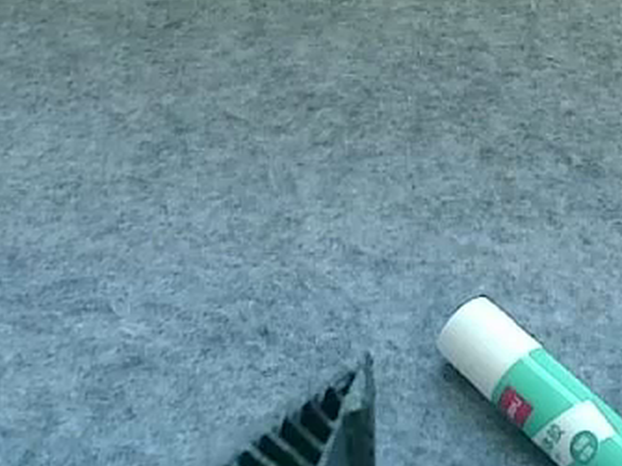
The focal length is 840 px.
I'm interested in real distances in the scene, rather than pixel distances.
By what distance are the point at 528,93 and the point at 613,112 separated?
32 mm

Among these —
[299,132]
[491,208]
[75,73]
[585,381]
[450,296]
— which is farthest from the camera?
[75,73]

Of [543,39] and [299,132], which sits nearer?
[299,132]

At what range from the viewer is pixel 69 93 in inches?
12.49

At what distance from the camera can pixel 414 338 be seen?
239 mm

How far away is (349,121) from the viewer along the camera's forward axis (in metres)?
0.301

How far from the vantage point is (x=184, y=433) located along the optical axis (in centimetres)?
22.4

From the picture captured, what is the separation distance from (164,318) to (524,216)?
0.117m

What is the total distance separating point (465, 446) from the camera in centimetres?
21.6

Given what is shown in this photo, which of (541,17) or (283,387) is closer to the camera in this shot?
(283,387)

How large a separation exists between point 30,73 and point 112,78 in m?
0.030

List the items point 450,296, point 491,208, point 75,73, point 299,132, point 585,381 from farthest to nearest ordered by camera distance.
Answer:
1. point 75,73
2. point 299,132
3. point 491,208
4. point 450,296
5. point 585,381

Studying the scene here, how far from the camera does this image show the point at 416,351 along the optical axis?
0.236m

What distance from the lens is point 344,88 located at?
313 millimetres

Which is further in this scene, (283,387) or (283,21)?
(283,21)

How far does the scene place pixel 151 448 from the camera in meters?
0.221

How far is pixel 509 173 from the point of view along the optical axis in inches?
11.02

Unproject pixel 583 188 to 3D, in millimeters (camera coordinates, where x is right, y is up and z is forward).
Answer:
(91, 15, 274)

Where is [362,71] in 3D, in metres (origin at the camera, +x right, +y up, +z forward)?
(0.020, 0.061, 0.319)

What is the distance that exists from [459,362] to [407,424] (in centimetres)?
2.1

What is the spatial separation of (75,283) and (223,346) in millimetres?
51

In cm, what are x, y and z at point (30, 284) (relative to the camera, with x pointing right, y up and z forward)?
(-8.3, -1.6, 25.9)

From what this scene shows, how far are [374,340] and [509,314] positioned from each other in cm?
4.1
